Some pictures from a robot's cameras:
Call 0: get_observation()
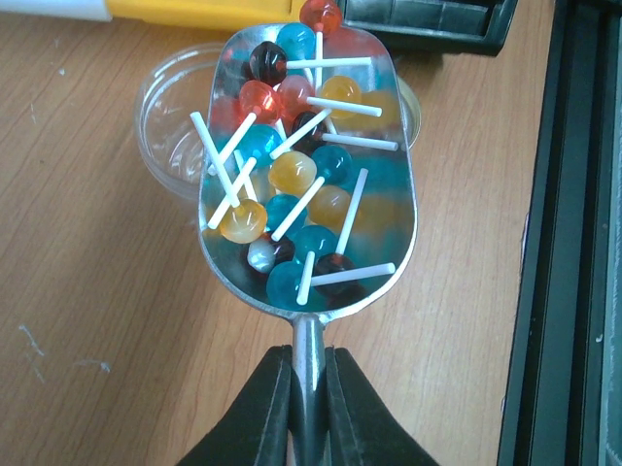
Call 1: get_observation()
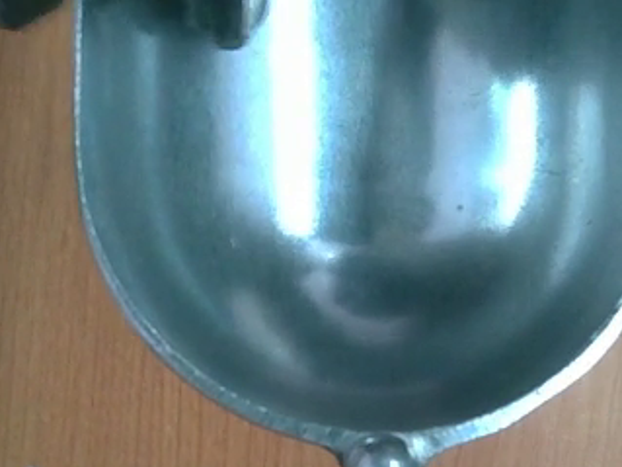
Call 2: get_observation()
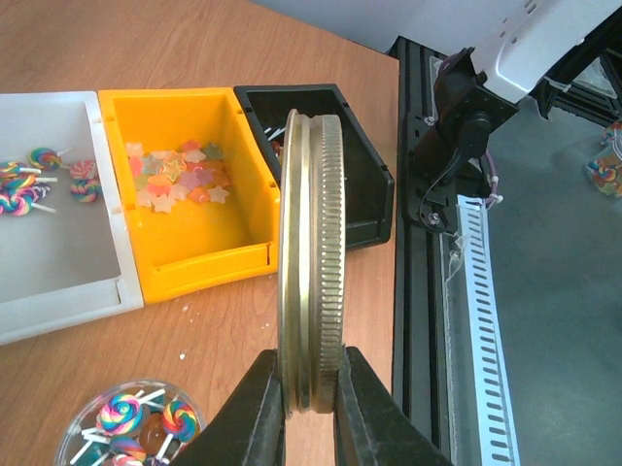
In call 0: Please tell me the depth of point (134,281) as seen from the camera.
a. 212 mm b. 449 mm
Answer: a. 212 mm
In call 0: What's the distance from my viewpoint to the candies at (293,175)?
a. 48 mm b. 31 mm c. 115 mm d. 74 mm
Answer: c. 115 mm
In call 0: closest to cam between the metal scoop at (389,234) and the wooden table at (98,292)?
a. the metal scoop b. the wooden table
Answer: a. the metal scoop
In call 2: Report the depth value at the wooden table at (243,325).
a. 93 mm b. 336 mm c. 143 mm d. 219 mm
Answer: b. 336 mm
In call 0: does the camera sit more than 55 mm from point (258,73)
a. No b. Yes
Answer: b. Yes
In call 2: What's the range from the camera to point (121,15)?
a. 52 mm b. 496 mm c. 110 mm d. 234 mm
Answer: b. 496 mm
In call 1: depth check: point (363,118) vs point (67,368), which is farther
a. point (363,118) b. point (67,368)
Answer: b. point (67,368)
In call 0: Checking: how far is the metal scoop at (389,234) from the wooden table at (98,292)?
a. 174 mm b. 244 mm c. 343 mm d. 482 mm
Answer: a. 174 mm
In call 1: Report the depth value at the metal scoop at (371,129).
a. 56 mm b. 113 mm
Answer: b. 113 mm
